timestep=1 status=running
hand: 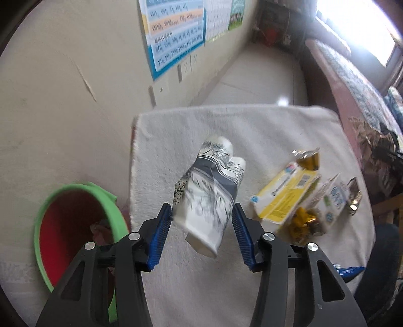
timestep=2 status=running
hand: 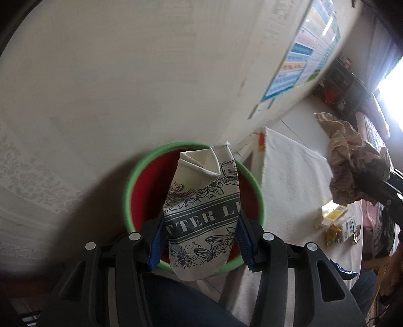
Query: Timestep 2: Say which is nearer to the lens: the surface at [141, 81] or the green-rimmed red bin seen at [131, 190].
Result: The surface at [141, 81].
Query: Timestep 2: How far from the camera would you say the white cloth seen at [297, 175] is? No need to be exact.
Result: 337 millimeters.
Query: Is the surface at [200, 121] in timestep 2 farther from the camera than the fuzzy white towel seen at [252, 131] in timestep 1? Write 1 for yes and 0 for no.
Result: 1
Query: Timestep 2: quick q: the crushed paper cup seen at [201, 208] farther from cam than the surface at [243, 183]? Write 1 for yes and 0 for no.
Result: 0
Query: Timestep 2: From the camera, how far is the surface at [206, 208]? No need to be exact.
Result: 95 millimeters.
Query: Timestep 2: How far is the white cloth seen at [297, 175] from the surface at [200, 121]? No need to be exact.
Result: 278 millimeters.
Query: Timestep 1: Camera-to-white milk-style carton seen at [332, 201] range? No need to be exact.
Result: 180 millimeters.
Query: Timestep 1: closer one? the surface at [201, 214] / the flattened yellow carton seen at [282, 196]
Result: The surface at [201, 214].
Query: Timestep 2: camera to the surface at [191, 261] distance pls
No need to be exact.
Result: 100 millimeters.
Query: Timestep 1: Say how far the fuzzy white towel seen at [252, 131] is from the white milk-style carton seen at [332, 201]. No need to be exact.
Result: 194 millimeters.
